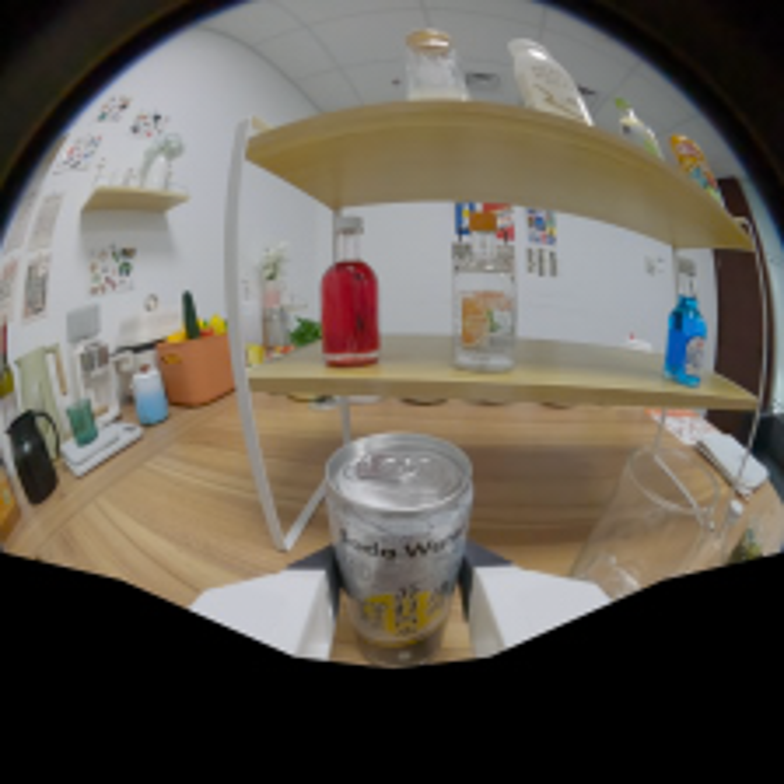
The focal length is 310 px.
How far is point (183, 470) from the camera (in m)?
0.345
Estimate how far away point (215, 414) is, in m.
0.551
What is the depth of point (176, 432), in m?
0.464
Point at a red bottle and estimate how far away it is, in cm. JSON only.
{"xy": [348, 288], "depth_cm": 17.7}
